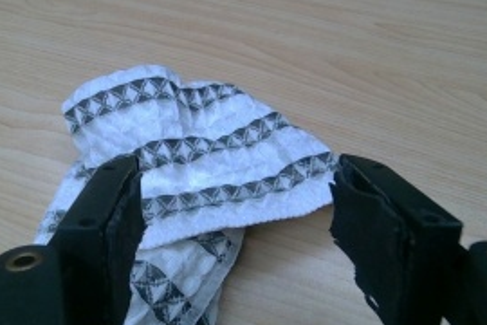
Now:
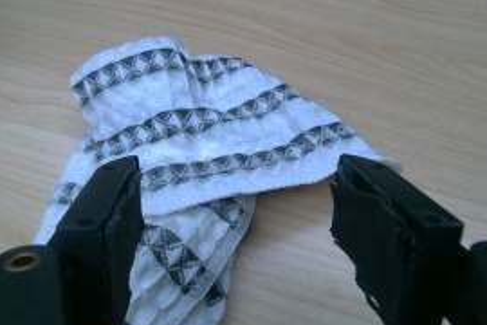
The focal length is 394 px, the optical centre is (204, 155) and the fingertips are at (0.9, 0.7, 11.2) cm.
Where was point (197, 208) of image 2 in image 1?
[184, 242]
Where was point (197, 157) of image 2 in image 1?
[186, 188]
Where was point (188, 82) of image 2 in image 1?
[178, 110]
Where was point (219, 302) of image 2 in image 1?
out of view
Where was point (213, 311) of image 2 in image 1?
out of view
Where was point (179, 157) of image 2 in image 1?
[168, 188]
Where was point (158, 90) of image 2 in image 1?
[148, 119]
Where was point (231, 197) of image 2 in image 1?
[218, 231]
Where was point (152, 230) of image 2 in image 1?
[137, 266]
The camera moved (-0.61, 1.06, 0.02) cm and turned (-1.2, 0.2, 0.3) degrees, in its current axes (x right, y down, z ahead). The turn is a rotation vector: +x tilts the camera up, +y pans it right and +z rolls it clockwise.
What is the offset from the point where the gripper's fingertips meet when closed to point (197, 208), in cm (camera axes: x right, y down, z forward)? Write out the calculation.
In image 1: (184, 242)
Lens distortion: small
Without the rotation = (184, 242) rotated by (1.2, -0.2, -0.3) degrees = (183, 234)
Disparity in y = 234 - 208 = 26 px
Pixels from centre = 234 - 155 = 79 px
Depth = (focal length * move down - pixels from centre * move ahead) / disparity = (394 * 1.06 - 79 * 0.02) / 26 = (417.64 - 1.58) / 26 = 416.06 / 26 = 16.0 cm
Right of the camera = (x - centre x) * depth / focal length = (197 - 204) * 16.0 / 394 = -0.3 cm
Down from the camera = (y - centre y) * depth / focal length = (208 - 155) * 16.0 / 394 = 2.2 cm
Offset = (right, down, depth) - fingertips = (-0.3, 2.2, 16.0) - (0.9, 0.7, 11.2) = (-1.2, 1.5, 4.8) cm
If I closed now, would that point be between the fingertips? no
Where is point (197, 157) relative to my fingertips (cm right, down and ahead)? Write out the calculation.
In image 1: (186, 188)
Lens distortion: small
Without the rotation = (186, 188) rotated by (1.2, -0.2, -0.3) degrees = (185, 180)
Disparity in y = 180 - 157 = 23 px
Pixels from centre = 180 - 155 = 25 px
Depth = (focal length * move down - pixels from centre * move ahead) / disparity = (394 * 1.06 - 25 * 0.02) / 23 = (417.64 - 0.5) / 23 = 417.14 / 23 = 18.1 cm
Right of the camera = (x - centre x) * depth / focal length = (197 - 204) * 18.1 / 394 = -0.3 cm
Down from the camera = (y - centre y) * depth / focal length = (157 - 155) * 18.1 / 394 = 0.1 cm
Offset = (right, down, depth) - fingertips = (-0.3, 0.1, 18.1) - (0.9, 0.7, 11.2) = (-1.2, -0.6, 6.9) cm
If I closed now, would that point be between the fingertips? no
